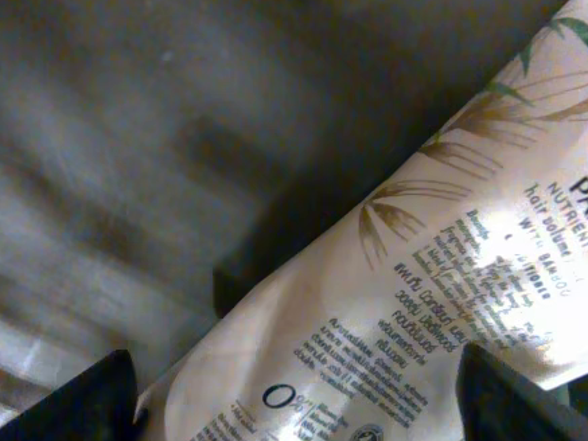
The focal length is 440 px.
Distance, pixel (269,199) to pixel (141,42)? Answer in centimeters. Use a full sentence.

Pixel (269,199) and pixel (141,42) are 4.3 cm apart.

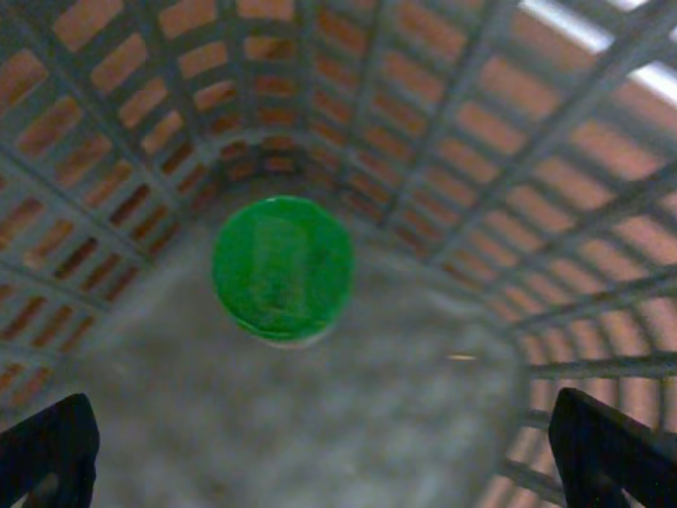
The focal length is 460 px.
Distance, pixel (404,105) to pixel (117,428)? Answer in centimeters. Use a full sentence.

Pixel (404,105) and pixel (117,428) are 23.7 cm apart.

